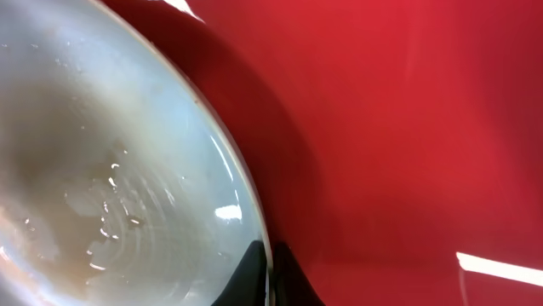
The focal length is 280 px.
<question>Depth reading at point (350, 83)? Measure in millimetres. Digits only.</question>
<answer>78</answer>
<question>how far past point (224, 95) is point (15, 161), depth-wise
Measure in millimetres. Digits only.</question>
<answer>24</answer>
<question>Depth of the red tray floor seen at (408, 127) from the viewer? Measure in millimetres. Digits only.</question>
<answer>78</answer>
